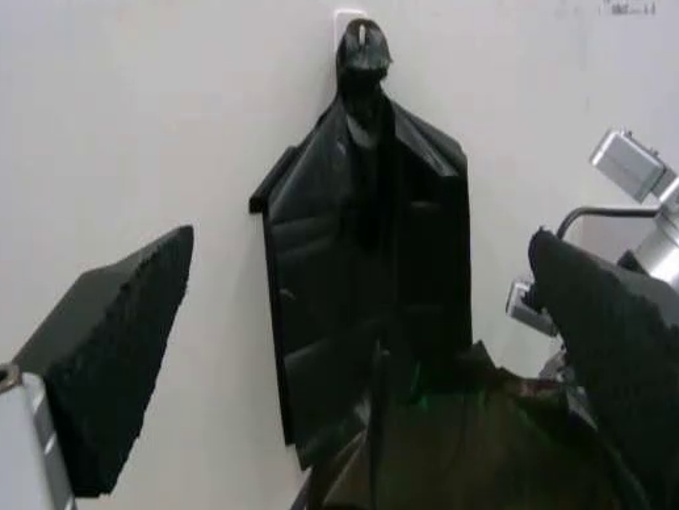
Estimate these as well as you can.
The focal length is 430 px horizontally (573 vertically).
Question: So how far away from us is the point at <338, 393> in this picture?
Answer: Approximately 574mm.

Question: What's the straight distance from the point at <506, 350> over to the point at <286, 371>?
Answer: Roughly 383mm in a straight line.

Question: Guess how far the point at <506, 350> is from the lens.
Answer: 713mm, roughly.

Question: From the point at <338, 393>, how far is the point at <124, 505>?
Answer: Roughly 286mm.

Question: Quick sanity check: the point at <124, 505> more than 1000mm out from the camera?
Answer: No.

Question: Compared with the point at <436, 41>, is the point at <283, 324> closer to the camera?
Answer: Yes.

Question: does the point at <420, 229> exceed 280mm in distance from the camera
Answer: Yes.

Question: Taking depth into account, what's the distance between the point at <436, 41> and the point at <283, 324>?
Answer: It's about 387mm.

